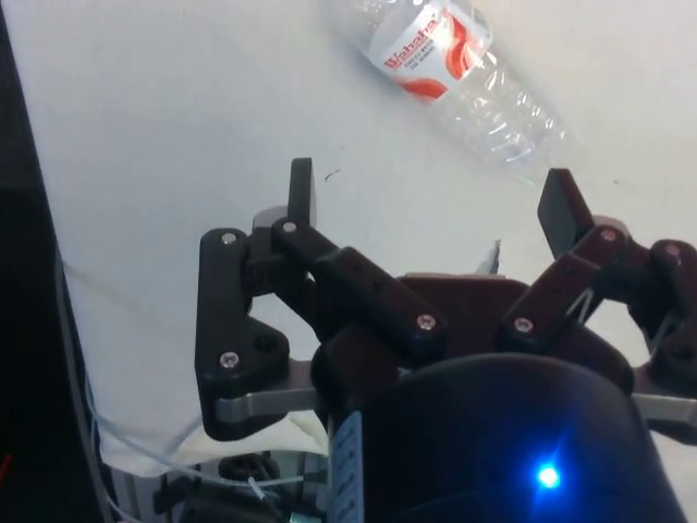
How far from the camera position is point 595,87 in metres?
0.478

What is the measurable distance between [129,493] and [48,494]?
235 mm

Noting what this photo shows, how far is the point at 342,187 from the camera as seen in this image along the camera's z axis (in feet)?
1.746

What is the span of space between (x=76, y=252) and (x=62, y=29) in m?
0.195

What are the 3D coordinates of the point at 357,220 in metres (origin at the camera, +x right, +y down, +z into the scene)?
(0.006, -0.044, 0.551)

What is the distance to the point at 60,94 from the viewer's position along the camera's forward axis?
0.486 metres

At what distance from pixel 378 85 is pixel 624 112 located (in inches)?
7.15

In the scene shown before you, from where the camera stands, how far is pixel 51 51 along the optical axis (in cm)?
46.7

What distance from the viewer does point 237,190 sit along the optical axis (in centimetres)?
53.5

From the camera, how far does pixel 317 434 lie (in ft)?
2.241

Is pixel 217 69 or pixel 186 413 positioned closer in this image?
pixel 217 69

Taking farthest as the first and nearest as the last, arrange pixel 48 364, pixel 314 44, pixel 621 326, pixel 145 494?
pixel 48 364 > pixel 145 494 > pixel 621 326 > pixel 314 44

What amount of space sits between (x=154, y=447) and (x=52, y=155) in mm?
363

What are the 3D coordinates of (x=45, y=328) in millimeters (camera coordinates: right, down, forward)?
(-551, 100, 1208)

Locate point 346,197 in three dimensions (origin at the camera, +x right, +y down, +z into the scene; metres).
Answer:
(-0.003, -0.061, 0.538)

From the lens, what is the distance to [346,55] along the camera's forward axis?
46.5 cm

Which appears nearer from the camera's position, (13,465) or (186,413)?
(186,413)

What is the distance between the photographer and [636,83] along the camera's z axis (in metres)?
0.476

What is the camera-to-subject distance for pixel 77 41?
0.462m

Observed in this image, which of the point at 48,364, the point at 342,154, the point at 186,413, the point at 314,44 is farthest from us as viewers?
the point at 48,364

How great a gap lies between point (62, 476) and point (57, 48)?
719mm

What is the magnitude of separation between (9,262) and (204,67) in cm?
104.7
